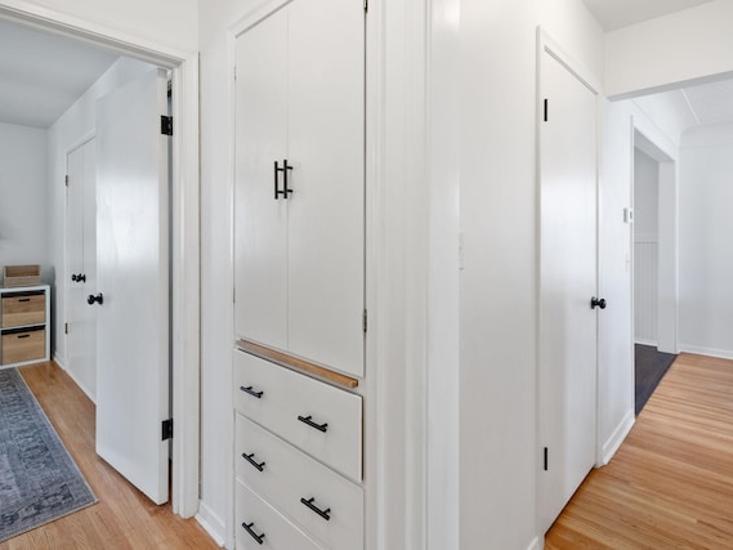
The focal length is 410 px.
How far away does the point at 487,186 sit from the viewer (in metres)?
1.34

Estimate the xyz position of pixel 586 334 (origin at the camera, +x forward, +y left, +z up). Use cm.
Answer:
(211, -114, -31)

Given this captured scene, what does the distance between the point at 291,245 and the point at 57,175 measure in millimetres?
4170

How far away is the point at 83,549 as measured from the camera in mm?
1740

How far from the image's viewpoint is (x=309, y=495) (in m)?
1.31

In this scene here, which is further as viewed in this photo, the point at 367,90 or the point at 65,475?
the point at 65,475

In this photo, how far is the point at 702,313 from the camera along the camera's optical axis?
4659 millimetres

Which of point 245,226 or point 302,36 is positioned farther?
point 245,226

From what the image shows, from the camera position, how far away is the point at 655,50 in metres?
2.15

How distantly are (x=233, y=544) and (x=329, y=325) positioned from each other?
1.10 metres

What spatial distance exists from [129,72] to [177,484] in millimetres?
2462

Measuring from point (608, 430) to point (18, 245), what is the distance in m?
5.77

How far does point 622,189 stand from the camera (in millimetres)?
2614

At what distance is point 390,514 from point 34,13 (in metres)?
2.02

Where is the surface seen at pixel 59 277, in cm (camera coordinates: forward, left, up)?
(427, 314, -3)

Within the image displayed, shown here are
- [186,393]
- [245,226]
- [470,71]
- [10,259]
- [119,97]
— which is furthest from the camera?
[10,259]

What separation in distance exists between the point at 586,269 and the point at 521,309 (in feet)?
2.62

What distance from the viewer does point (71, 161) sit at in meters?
3.82

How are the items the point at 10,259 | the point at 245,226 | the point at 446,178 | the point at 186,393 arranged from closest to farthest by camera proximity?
the point at 446,178, the point at 245,226, the point at 186,393, the point at 10,259

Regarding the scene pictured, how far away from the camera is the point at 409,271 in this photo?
1012 millimetres

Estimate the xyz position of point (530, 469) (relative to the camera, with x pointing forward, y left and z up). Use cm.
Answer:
(161, -65, -77)

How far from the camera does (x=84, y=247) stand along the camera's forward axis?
3.39 m
